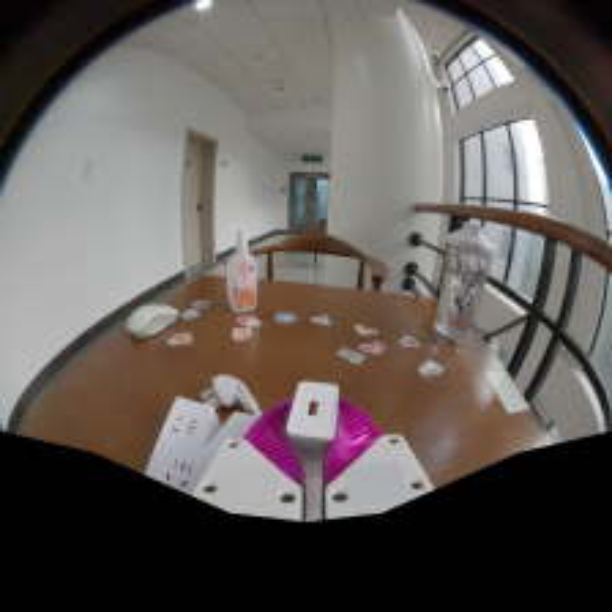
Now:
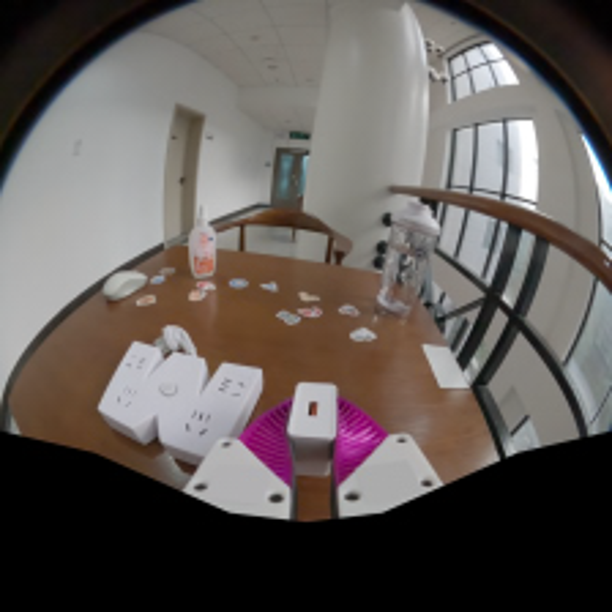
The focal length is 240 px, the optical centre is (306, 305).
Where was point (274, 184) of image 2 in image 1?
[291, 209]
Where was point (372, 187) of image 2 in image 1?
[397, 207]
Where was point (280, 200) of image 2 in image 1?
[298, 226]
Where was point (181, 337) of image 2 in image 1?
[238, 390]
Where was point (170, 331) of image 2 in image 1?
[223, 383]
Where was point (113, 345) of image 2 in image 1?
[146, 395]
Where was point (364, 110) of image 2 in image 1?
[382, 127]
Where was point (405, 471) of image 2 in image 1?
on the gripper
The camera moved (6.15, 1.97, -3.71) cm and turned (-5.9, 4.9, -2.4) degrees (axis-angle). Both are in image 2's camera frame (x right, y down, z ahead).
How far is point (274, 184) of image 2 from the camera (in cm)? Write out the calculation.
Match in image 1: (291, 209)
Lens distortion: too large to triangulate
Estimated depth ≈ 703.0 cm
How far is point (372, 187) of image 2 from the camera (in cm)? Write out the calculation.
Match in image 1: (397, 207)
Lens distortion: too large to triangulate
Estimated depth ≈ 126.7 cm
